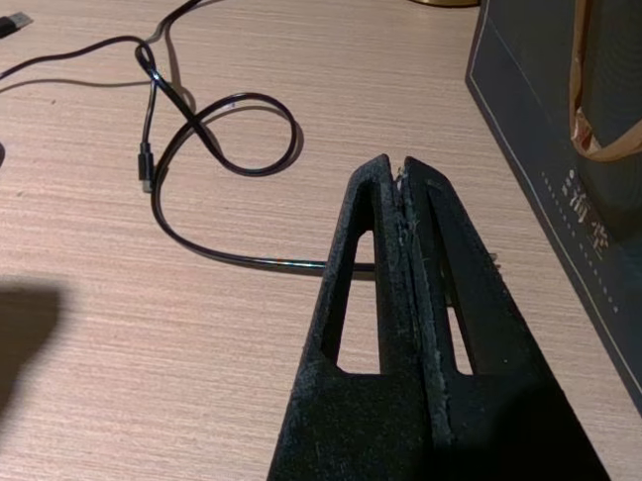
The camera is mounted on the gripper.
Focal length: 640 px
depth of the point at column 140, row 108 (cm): 39.8
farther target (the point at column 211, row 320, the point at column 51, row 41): point at column 51, row 41
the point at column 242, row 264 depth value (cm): 32.1
